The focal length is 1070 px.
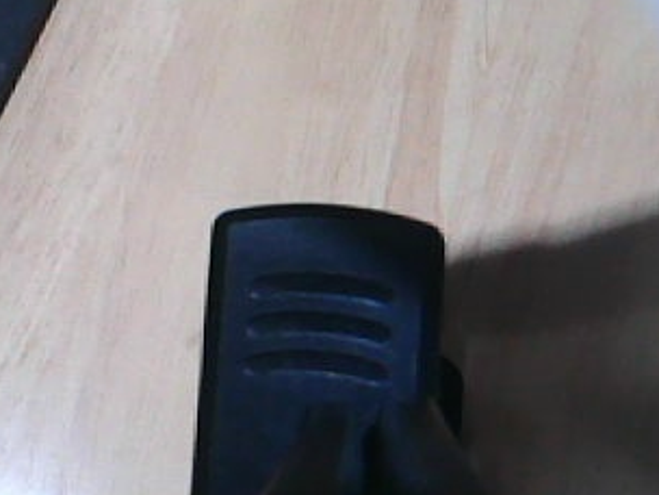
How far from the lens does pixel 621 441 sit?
217 mm

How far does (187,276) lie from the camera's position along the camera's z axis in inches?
9.51

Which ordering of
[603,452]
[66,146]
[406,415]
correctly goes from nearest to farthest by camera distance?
[406,415] → [603,452] → [66,146]

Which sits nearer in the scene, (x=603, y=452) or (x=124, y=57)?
(x=603, y=452)

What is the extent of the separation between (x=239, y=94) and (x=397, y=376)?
0.435 feet

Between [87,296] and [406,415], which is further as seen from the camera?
[87,296]

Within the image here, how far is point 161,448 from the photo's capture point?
0.739ft

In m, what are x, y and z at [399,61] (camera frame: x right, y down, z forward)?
(0.017, -0.045, 0.259)

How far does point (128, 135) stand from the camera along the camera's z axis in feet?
0.848

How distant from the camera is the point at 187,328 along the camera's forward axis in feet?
0.773

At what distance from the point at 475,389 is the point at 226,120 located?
0.089 meters

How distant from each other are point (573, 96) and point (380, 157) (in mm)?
48

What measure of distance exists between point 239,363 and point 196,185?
11.1 cm

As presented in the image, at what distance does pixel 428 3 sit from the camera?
0.870 feet

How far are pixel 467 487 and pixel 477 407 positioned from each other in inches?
5.08

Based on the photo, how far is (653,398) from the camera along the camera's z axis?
0.720 feet

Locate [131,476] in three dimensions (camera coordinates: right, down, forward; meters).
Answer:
(-0.041, 0.047, 0.224)

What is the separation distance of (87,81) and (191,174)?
3.9 centimetres

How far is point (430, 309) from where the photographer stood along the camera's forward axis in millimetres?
142

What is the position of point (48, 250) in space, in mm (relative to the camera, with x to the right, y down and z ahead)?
(-64, 1, 248)

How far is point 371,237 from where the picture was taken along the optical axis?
0.141 meters

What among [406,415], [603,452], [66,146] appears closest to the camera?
[406,415]

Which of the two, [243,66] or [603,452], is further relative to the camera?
[243,66]
